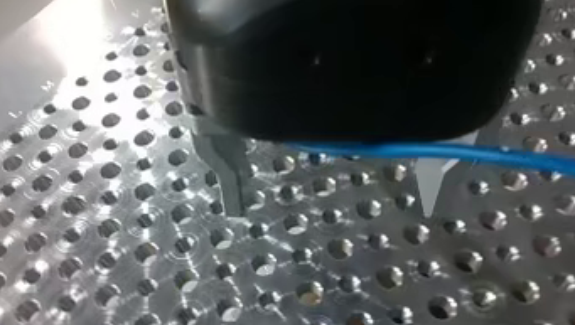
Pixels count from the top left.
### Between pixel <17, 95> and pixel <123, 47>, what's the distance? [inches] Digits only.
2.1

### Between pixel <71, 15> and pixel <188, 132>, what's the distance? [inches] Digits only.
4.3

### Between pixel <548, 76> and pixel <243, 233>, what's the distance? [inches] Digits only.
5.8

